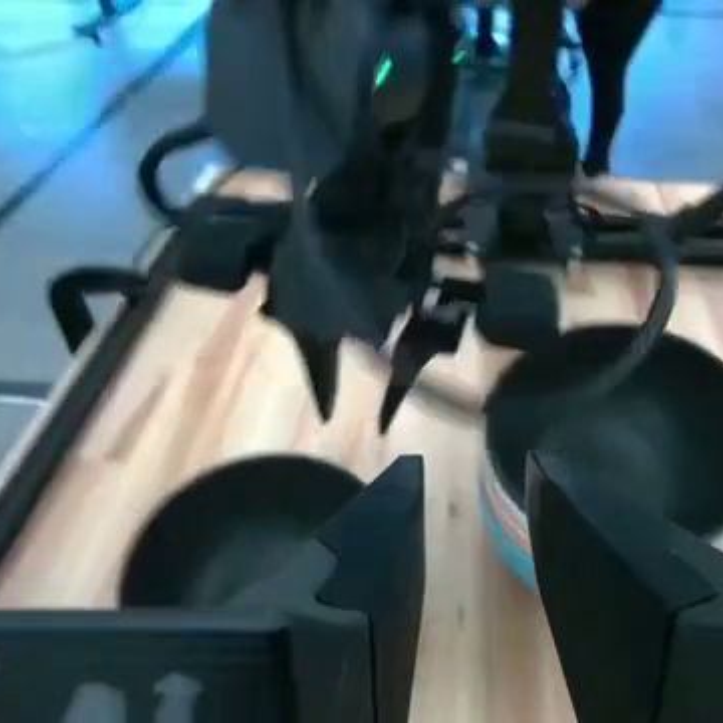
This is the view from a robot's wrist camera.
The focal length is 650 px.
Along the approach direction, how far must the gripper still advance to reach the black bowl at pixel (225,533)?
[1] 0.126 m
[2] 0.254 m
2
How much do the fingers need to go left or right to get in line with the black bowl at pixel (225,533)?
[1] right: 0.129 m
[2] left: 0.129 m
2
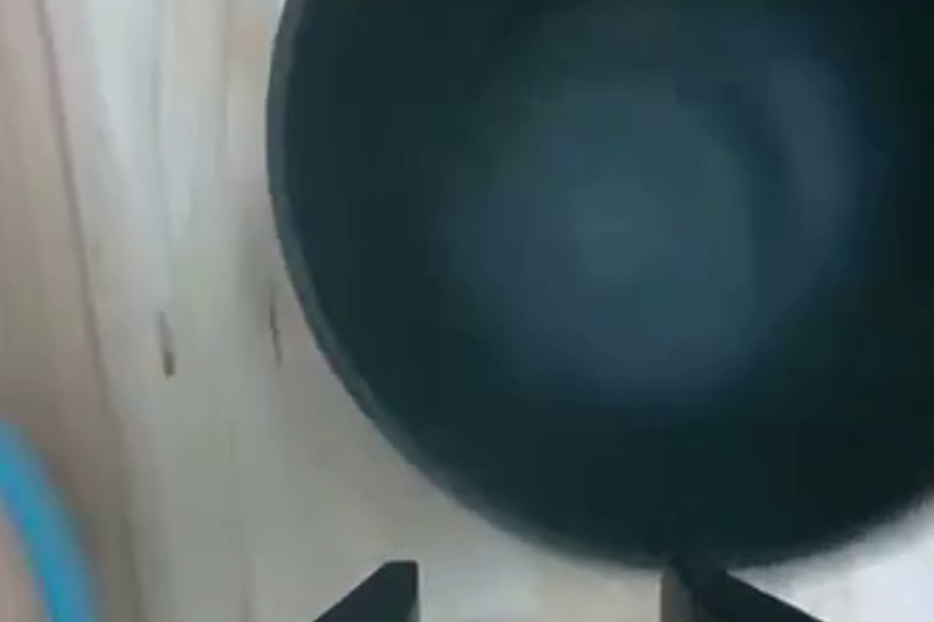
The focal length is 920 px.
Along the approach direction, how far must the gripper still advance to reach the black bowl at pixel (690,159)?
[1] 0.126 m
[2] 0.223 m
1
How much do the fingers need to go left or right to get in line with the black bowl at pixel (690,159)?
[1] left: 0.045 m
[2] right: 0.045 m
2
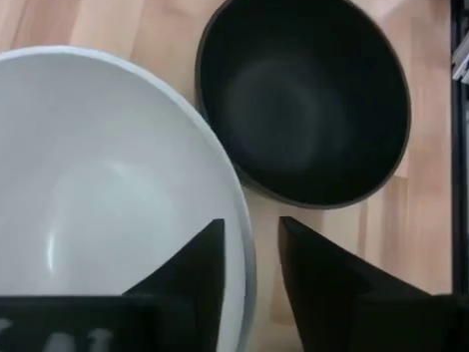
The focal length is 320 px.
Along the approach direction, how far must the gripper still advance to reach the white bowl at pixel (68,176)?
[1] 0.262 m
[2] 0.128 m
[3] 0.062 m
3
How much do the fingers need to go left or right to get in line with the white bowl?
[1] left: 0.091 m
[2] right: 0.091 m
1
